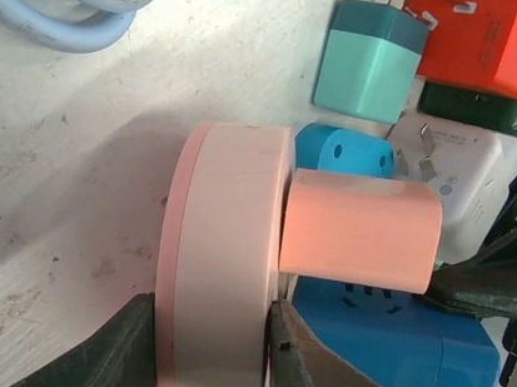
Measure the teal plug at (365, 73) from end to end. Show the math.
Actual size ≈ 4.4 cm
Endpoints: (354, 115), (386, 3)
Size in the image = √((386 − 354)² + (115 − 3)²) = 116 px
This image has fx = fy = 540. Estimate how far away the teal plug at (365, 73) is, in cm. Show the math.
Depth = focal length × actual size ÷ size in the image = 540 × 4.4 ÷ 116 = 20.5 cm
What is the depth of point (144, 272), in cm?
20.4
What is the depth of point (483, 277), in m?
0.181
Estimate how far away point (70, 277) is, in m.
0.181
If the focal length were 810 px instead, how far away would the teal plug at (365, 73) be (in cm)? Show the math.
Depth = focal length × actual size ÷ size in the image = 810 × 4.4 ÷ 116 = 30.7 cm
